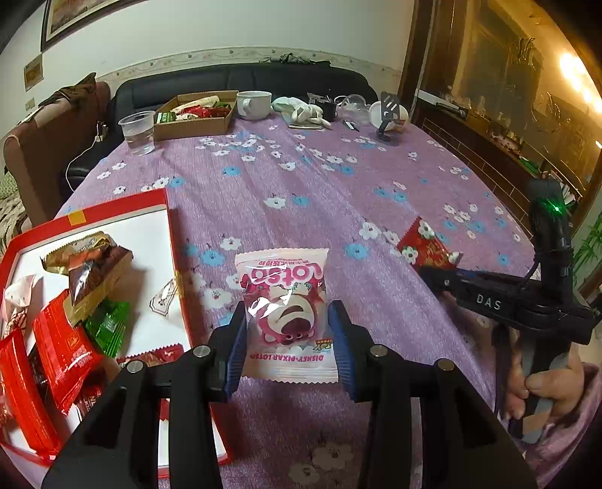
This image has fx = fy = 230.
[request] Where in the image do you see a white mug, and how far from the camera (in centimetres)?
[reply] [254, 104], 44.7 cm
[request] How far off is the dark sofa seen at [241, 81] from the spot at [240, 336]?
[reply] It comes to 150.3 cm.
